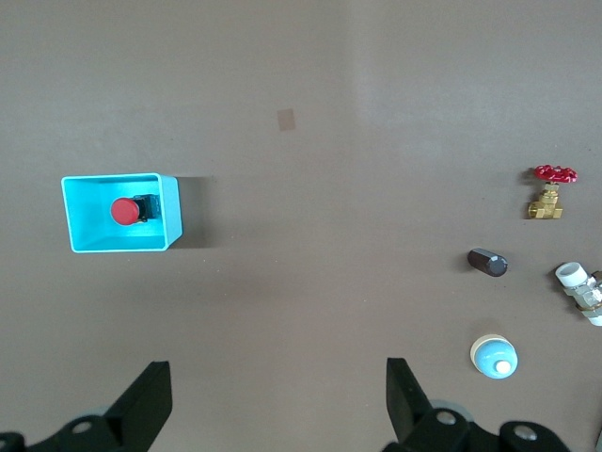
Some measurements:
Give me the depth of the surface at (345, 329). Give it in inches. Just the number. 22.8
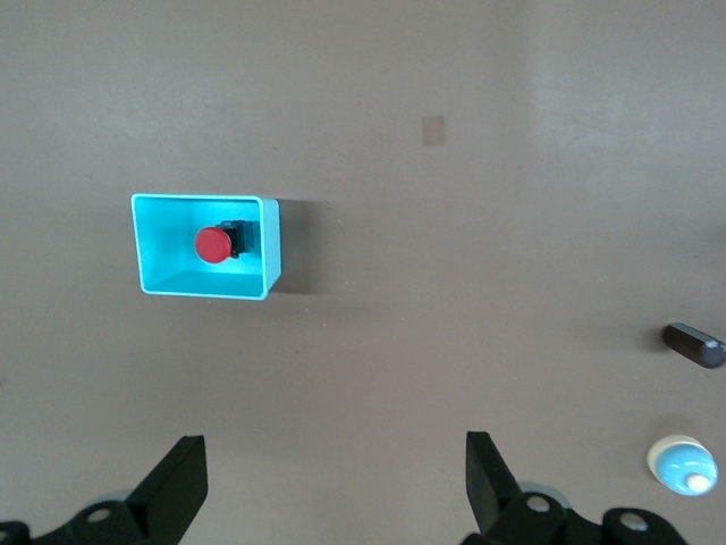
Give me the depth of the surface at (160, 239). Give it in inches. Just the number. 19.6
